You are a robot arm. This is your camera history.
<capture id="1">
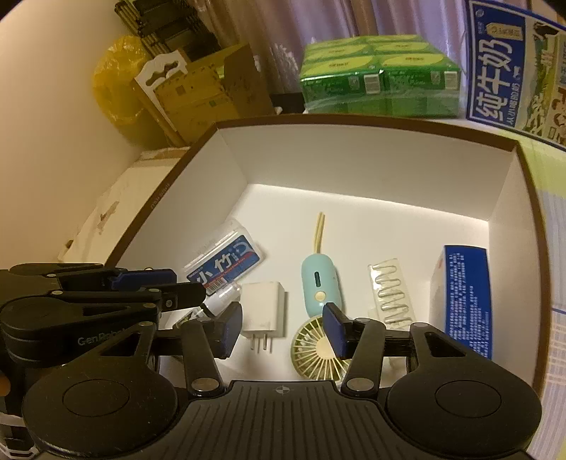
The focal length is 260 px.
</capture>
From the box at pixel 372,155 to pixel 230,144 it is 180 mm.
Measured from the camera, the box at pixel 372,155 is 252 mm away.
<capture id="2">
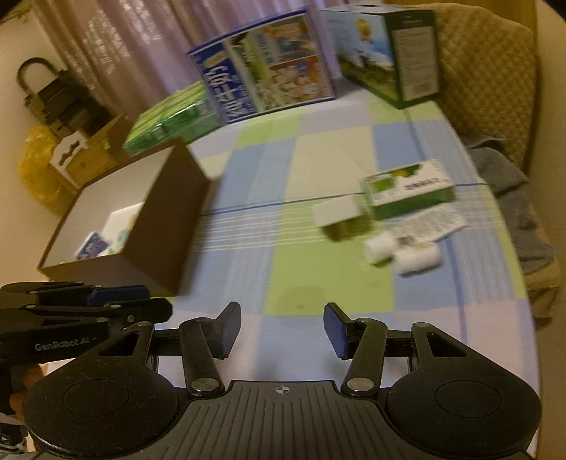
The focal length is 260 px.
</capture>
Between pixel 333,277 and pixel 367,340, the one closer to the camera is pixel 367,340.
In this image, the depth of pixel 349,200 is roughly 297 mm.
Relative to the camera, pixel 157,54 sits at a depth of 1188 mm.
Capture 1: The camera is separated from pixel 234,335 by 109 mm.
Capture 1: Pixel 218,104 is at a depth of 910 mm.
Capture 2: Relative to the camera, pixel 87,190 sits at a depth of 513 mm.
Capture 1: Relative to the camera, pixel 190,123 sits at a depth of 1049 mm.
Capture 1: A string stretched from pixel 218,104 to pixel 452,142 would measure 943 mm.
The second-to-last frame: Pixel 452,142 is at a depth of 189 mm.
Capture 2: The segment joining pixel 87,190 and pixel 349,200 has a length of 607 mm.
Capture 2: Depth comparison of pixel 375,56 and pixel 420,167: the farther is pixel 375,56.
